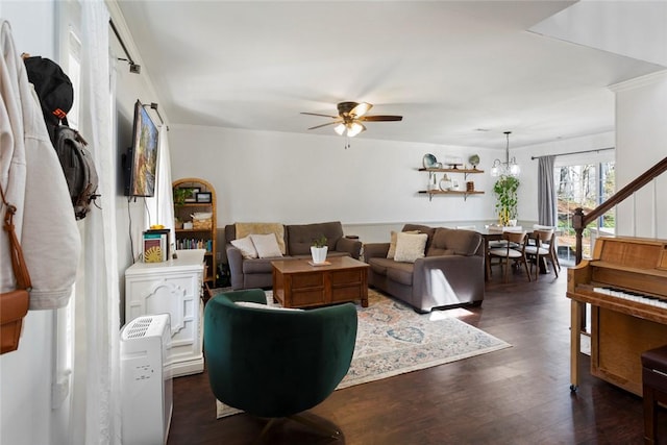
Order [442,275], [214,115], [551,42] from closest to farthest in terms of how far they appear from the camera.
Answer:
[551,42], [442,275], [214,115]

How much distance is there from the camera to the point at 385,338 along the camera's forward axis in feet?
10.2

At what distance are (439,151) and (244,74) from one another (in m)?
4.96

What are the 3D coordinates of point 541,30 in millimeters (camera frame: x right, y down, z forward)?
(1499, -1382, 2400)

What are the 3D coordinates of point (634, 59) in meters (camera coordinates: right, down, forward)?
(2.59, -1.40, 2.87)

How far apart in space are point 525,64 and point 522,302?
9.18 ft

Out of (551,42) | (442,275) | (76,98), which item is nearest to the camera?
(76,98)

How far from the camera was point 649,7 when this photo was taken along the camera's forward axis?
3070 mm

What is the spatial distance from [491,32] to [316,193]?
4.00 metres

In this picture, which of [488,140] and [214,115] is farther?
[488,140]

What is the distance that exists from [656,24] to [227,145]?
5.30 m

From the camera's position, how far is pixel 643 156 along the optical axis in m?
3.23

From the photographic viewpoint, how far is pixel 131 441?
1.69 metres

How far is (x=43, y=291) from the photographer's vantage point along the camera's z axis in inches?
32.1

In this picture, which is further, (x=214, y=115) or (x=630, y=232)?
(x=214, y=115)

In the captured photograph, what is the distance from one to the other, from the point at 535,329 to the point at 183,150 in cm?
526

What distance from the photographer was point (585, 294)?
2.17m

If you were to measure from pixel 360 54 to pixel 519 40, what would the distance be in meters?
1.21

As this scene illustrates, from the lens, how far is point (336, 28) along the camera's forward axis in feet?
7.67

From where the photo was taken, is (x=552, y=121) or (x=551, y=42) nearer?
(x=551, y=42)

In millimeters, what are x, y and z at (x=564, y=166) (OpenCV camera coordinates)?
(4482, -1093, 6465)

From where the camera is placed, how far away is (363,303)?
3998 millimetres

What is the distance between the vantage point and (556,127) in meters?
5.39
